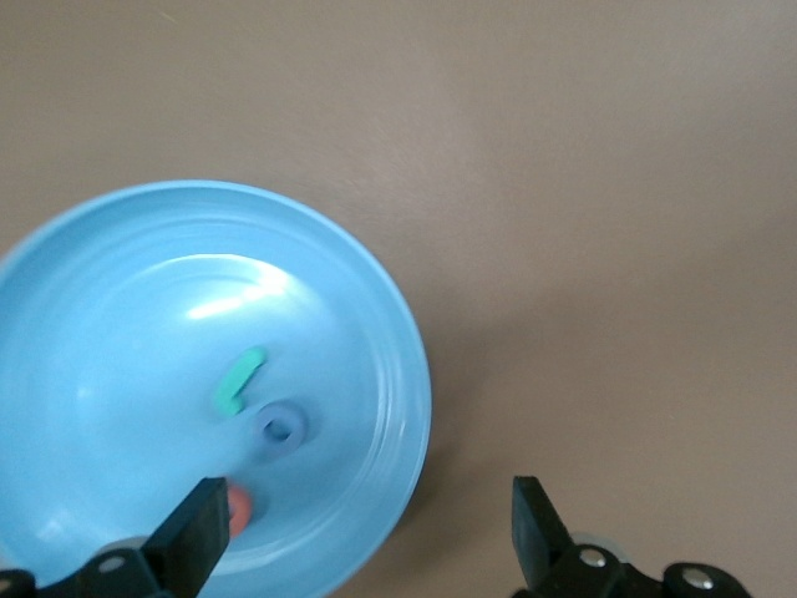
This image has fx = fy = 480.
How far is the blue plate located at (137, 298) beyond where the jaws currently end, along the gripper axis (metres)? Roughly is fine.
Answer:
0.06 meters
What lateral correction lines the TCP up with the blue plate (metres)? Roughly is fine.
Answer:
Left by 0.11 meters
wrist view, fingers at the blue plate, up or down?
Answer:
Up
